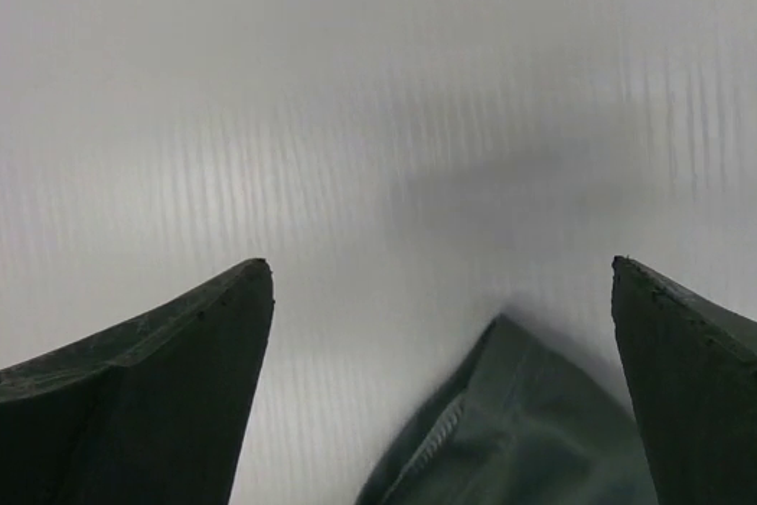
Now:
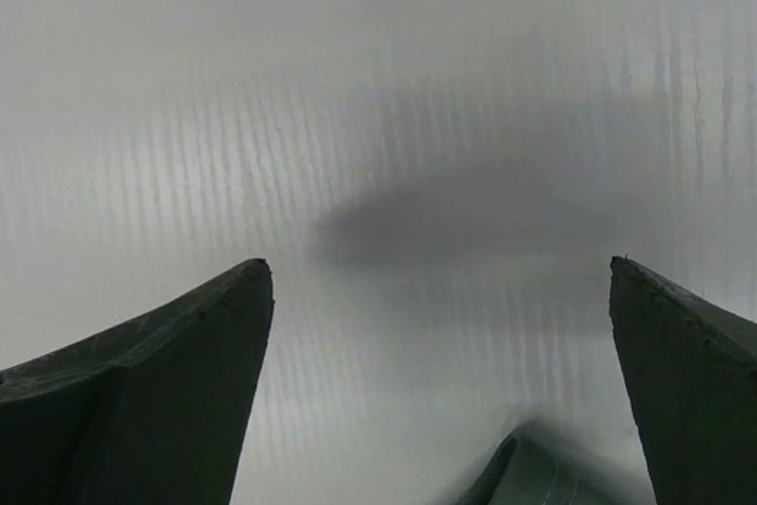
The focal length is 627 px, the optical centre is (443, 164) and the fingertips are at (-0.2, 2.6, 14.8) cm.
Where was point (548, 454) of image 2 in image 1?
[522, 328]
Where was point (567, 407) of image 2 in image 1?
[543, 293]
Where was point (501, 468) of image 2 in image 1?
[481, 345]
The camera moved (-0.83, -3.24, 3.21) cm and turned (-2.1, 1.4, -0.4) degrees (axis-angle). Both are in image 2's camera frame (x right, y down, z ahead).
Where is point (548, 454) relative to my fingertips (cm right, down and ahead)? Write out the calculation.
In image 1: (522, 328)
Lens distortion: small
Corrected for the turn = (522, 328) rotated by (2.1, -1.4, 0.4) degrees = (505, 304)
Shift in y = 304 - 454 = -150 px
Pixels from centre = 304 - 164 = 140 px
Depth = (focal length * move down - pixels from centre * move ahead) / shift = (627 * (-3.24) - 140 * 3.21) / (-150) = (-2031.48 - 449.4) / (-150) = -2480.88 / (-150) = 16.5 cm
Right of the camera = (x - centre x) * depth / focal length = (548 - 443) * 16.5 / 627 = 2.8 cm
Down from the camera = (y - centre y) * depth / focal length = (454 - 164) * 16.5 / 627 = 7.6 cm
From the fingertips = (right, down, depth) - fingertips = (2.8, 7.6, 16.5) - (-0.2, 2.6, 14.8) = (3.0, 5.0, 1.7) cm
If I closed now, would that point be between the fingertips? no
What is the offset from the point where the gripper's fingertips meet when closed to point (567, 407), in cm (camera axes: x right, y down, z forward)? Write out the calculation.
In image 1: (543, 293)
Lens distortion: small
Corrected for the turn = (543, 293) rotated by (2.1, -1.4, 0.4) degrees = (526, 269)
Shift in y = 269 - 407 = -138 px
Pixels from centre = 269 - 164 = 105 px
Depth = (focal length * move down - pixels from centre * move ahead) / shift = (627 * (-3.24) - 105 * 3.21) / (-138) = (-2031.48 - 337.05) / (-138) = -2368.53 / (-138) = 17.2 cm
Right of the camera = (x - centre x) * depth / focal length = (567 - 443) * 17.2 / 627 = 3.4 cm
Down from the camera = (y - centre y) * depth / focal length = (407 - 164) * 17.2 / 627 = 6.7 cm
From the fingertips = (right, down, depth) - fingertips = (3.4, 6.7, 17.2) - (-0.2, 2.6, 14.8) = (3.6, 4.1, 2.4) cm
If I closed now, would that point be between the fingertips? no
